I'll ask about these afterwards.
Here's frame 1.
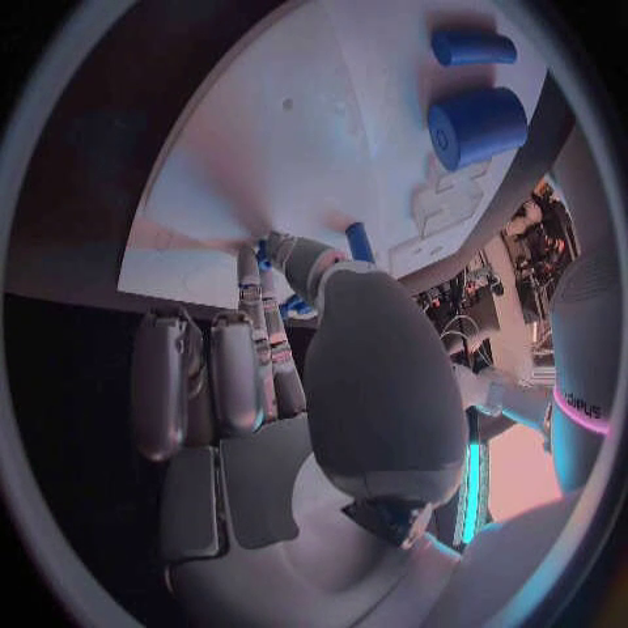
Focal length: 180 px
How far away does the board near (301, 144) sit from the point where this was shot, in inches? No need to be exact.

Roughly 3 inches

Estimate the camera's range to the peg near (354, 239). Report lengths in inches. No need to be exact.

Roughly 5 inches

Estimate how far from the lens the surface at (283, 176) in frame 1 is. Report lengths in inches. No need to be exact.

Roughly 4 inches

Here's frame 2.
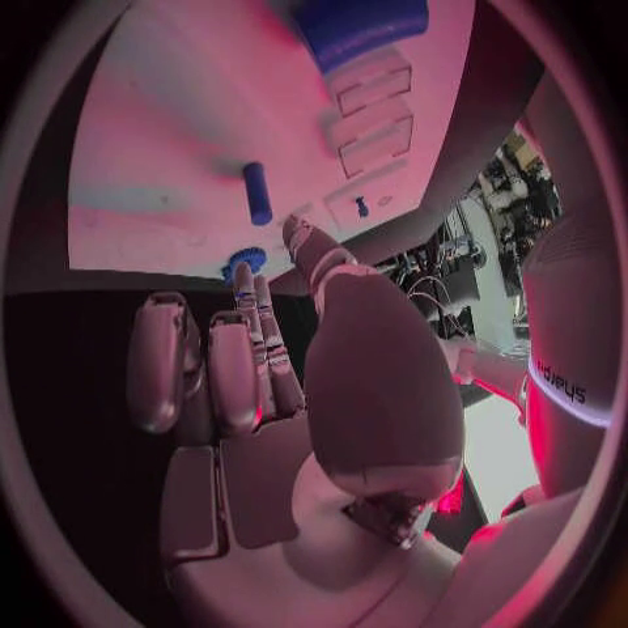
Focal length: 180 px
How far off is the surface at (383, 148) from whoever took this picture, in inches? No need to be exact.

Roughly 5 inches

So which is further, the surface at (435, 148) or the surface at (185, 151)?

The surface at (435, 148)

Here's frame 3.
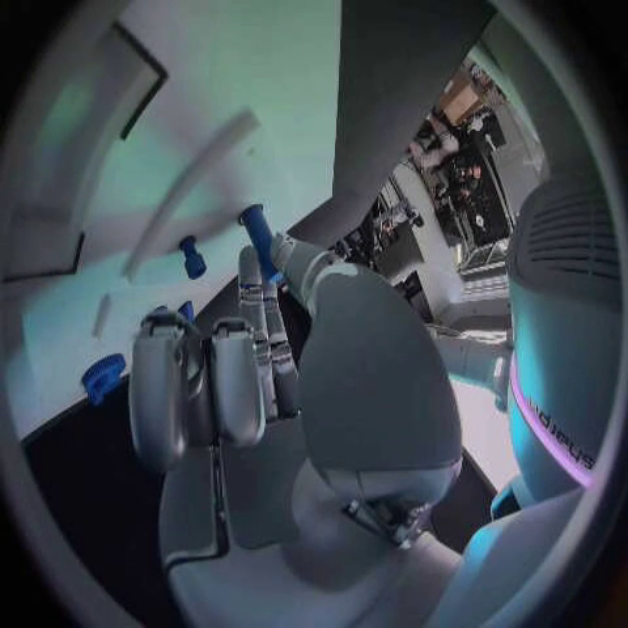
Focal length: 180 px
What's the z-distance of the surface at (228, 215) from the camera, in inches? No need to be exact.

Roughly 4 inches

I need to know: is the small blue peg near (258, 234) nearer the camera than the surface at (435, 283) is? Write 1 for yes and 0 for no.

1

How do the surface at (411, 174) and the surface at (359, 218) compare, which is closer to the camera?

The surface at (359, 218)

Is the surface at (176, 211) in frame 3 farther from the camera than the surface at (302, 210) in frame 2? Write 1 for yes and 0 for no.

0

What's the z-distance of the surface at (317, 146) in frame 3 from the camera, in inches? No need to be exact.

Roughly 4 inches

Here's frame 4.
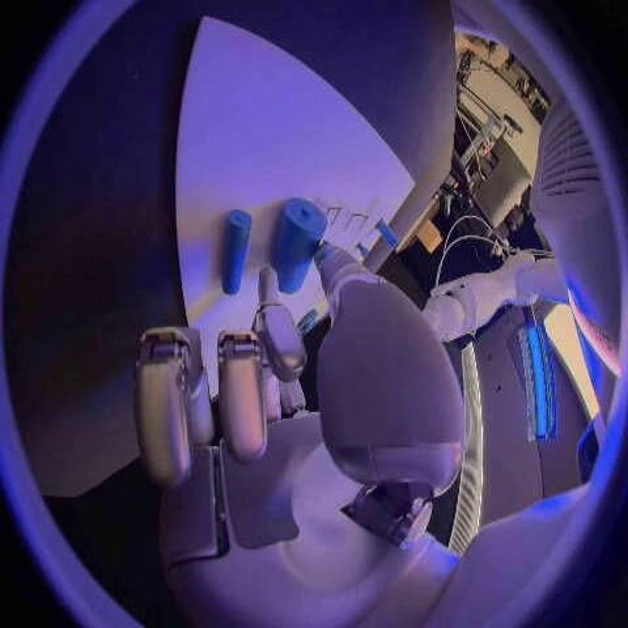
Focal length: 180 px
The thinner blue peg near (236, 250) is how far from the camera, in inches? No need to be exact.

Roughly 4 inches

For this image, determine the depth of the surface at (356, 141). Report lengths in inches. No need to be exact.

Roughly 5 inches

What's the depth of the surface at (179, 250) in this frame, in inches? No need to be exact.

Roughly 3 inches

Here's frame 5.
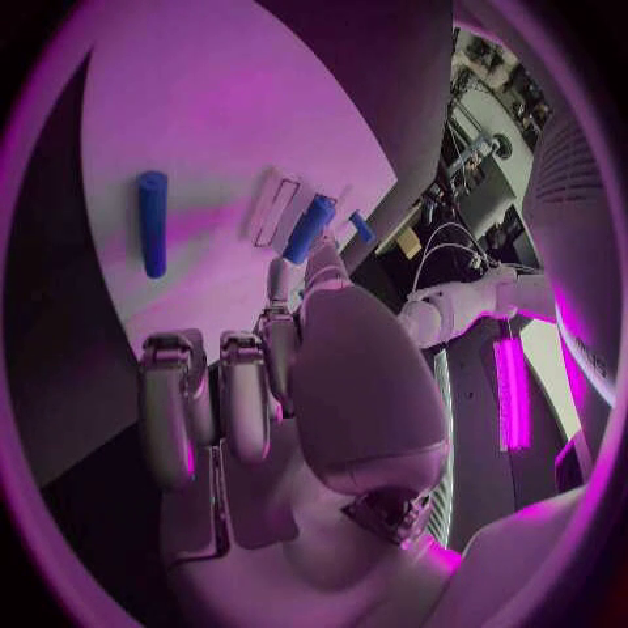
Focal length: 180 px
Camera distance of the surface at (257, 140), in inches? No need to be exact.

Roughly 3 inches

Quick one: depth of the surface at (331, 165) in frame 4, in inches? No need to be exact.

Roughly 5 inches

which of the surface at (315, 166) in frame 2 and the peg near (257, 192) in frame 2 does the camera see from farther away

The surface at (315, 166) in frame 2

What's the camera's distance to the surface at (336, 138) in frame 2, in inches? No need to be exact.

Roughly 5 inches

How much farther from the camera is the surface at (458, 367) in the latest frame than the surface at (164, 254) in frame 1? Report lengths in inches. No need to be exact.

79 inches

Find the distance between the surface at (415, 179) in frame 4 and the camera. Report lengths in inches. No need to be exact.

Roughly 11 inches

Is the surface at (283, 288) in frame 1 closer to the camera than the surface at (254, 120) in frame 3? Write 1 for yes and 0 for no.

0

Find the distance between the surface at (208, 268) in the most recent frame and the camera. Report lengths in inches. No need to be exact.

Roughly 5 inches

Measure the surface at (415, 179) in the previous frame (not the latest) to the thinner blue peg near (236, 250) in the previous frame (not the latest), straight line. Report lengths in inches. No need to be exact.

Roughly 14 inches

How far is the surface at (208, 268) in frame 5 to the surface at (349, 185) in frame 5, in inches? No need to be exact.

Roughly 7 inches

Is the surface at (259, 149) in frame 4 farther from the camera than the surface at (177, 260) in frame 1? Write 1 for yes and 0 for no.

0

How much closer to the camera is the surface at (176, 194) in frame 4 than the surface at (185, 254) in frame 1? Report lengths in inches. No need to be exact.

2 inches

